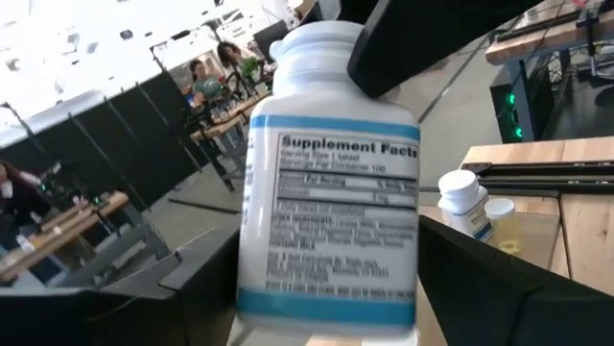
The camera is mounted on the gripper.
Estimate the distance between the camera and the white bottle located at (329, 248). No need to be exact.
Its depth is about 3 in.
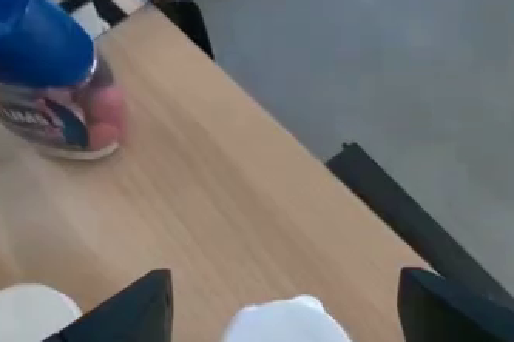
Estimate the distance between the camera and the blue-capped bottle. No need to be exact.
Its depth is about 8 in.
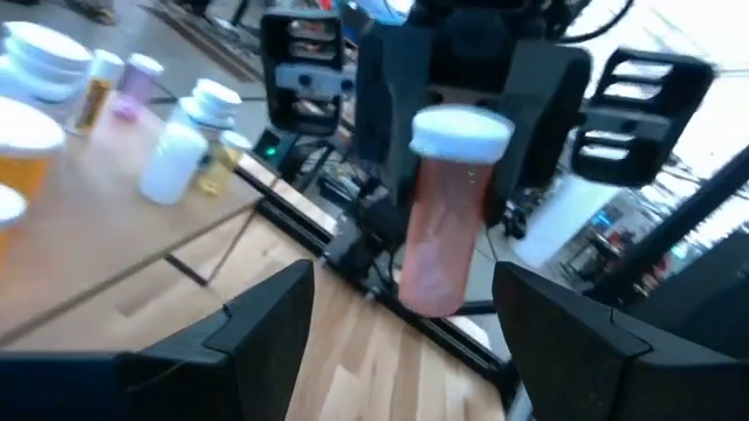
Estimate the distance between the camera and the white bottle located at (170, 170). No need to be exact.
Its depth is about 12 in.
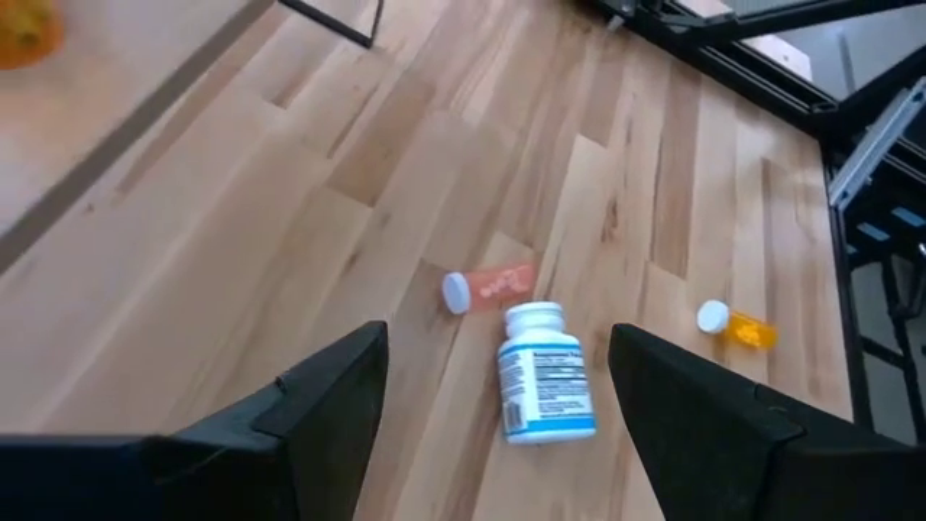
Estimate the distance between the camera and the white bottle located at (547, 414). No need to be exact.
Its depth is about 11 in.
